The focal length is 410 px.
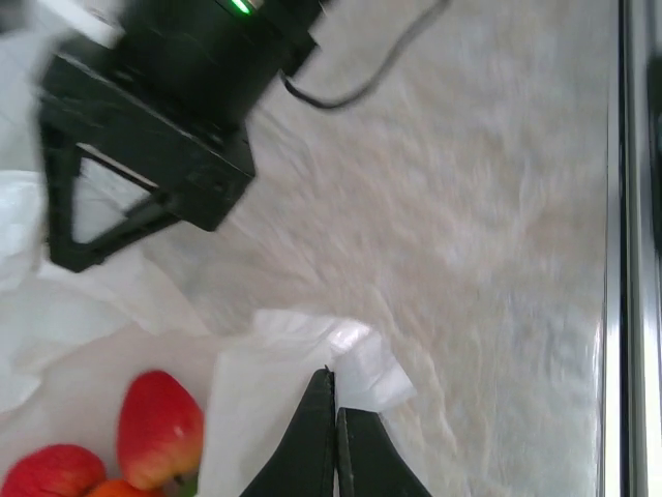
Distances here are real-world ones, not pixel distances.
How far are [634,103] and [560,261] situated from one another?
0.170 m

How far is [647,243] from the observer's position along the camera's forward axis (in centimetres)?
29.5

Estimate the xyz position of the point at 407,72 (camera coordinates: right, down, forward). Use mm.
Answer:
(82, -188, 427)

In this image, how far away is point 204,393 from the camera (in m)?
0.324

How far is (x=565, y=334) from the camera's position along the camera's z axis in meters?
0.282

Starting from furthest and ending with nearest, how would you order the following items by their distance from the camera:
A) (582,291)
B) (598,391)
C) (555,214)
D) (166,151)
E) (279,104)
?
(279,104), (555,214), (582,291), (598,391), (166,151)

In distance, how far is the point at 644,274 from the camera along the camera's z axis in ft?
0.940

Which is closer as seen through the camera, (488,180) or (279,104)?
(488,180)

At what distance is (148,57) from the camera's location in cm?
12.8

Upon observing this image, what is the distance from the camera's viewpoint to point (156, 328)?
35.6cm

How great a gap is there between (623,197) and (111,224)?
0.357 m

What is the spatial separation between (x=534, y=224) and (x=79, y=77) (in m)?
0.317

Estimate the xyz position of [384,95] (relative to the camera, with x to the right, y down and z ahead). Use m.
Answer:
(0.057, -0.161, 0.421)

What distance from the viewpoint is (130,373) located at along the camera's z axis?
0.344 metres

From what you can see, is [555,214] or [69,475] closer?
[69,475]

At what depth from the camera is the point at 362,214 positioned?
363mm

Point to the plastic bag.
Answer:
[295, 357]

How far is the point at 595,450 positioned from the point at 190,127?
0.293m
